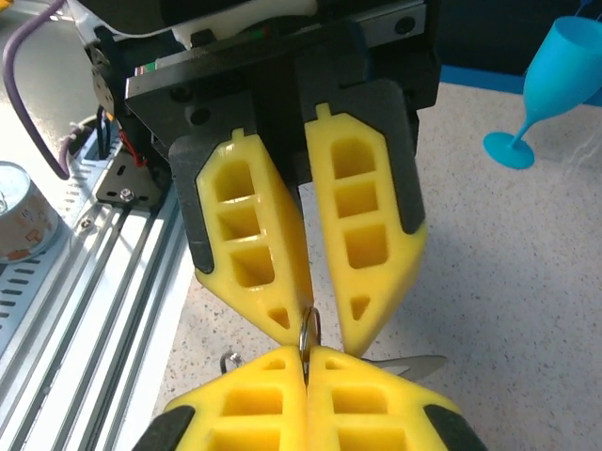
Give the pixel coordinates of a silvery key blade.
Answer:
(414,365)

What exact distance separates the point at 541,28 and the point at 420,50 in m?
0.66

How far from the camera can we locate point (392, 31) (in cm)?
11.0

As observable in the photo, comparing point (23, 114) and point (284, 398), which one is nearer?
point (284, 398)

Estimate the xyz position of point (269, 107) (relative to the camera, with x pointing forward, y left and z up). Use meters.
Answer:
(0.117, 0.010, 0.039)

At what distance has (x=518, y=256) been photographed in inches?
16.66

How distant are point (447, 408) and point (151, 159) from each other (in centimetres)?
42.3

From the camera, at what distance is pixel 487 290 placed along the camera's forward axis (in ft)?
1.29

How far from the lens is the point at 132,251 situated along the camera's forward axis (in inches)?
14.68

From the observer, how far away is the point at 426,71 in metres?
0.12

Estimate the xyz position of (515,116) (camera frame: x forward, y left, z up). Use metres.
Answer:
(0.581, -0.340, 0.179)

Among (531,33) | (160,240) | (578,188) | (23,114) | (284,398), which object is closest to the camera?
(284,398)

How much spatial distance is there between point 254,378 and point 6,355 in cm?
34.2

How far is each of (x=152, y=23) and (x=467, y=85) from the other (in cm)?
65.7

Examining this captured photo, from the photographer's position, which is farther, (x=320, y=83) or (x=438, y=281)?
(x=438, y=281)

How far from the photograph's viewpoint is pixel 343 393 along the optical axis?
72 millimetres

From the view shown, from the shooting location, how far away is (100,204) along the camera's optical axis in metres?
0.40

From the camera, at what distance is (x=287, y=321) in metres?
0.10
